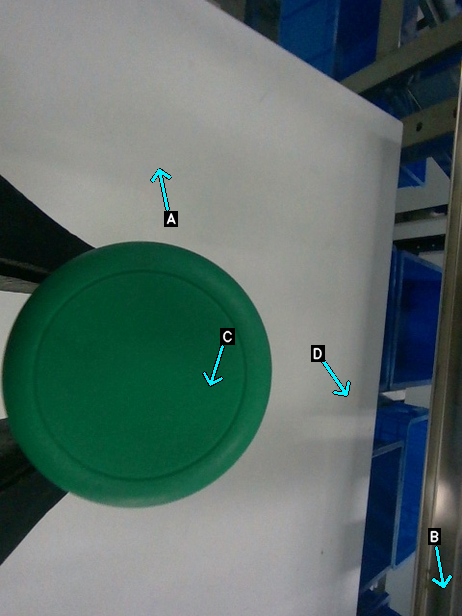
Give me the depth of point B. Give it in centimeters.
34.6 cm
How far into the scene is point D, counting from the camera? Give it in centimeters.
41.9 cm
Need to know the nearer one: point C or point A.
point C
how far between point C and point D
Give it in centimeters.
38.9 cm
